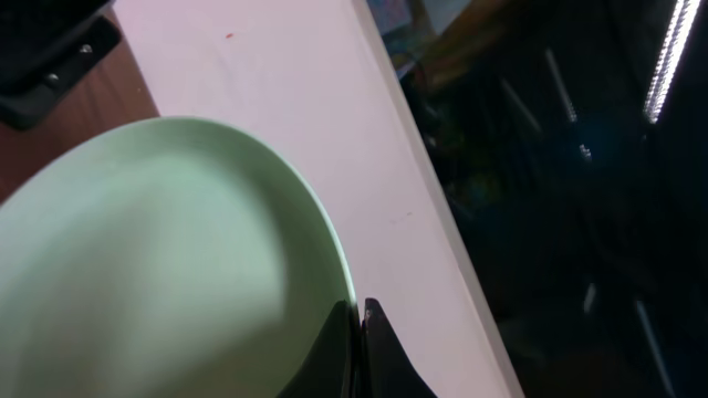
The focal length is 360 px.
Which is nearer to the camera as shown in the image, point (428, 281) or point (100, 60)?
point (100, 60)

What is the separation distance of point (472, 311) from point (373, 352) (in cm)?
52.2

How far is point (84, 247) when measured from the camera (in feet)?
0.422

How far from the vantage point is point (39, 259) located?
127mm

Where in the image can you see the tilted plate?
(166, 254)

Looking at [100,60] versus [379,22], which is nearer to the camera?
[100,60]

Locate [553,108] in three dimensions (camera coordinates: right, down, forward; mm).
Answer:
(324, -141, 568)

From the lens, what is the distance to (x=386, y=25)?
1.878ft

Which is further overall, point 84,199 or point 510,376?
point 510,376

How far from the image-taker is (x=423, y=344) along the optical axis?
21.86 inches

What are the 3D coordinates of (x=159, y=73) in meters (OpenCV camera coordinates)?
(-0.314, -0.204, 0.586)

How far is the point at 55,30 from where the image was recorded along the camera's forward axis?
0.449 ft

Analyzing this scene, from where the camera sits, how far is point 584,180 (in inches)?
22.27

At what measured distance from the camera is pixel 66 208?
127 millimetres

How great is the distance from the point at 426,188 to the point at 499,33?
0.281m

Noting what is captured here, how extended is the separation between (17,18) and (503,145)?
57.9 cm

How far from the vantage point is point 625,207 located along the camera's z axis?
56.2 centimetres

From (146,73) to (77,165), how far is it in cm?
56.3
